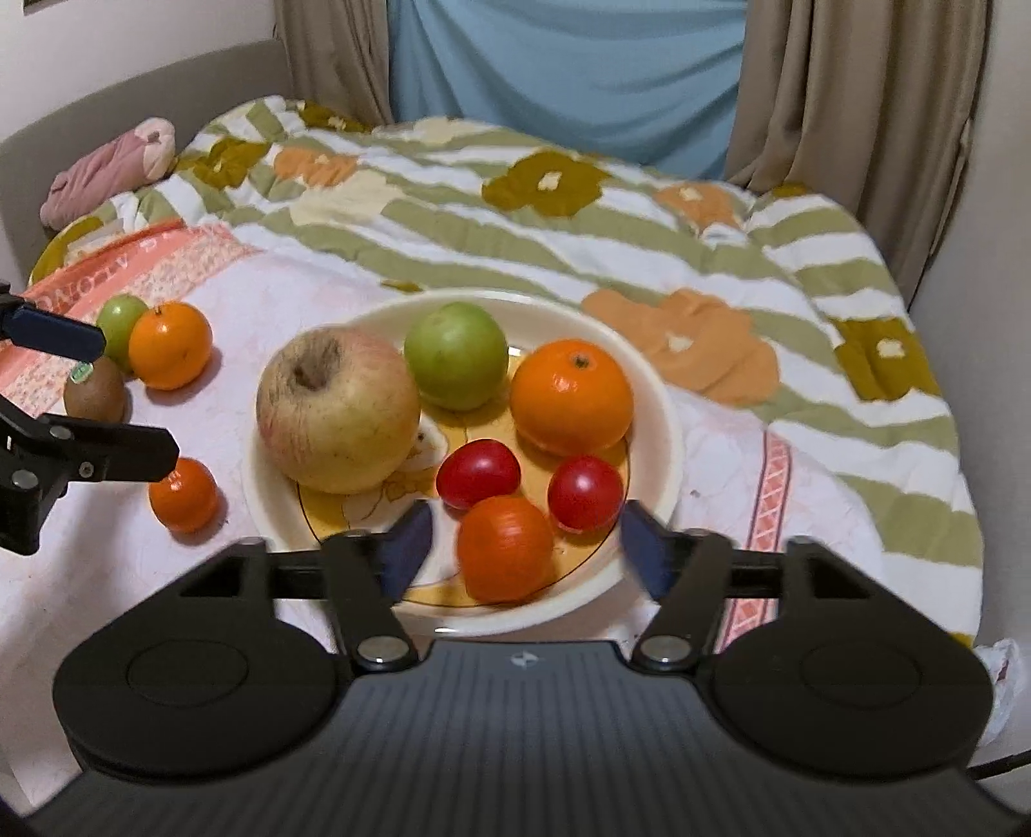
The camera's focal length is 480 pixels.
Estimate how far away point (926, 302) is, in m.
0.889
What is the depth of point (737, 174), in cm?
103.4
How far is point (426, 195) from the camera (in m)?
0.873
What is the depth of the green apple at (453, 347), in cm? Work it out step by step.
True span: about 5.2 cm
Edges: (435, 310), (482, 404)
Apparent span = sqrt((482 - 435)^2 + (404 - 310)^2) = 105 px
Depth = focal length * true span / apparent span = 480 * 5.2 / 105 = 23.8 cm
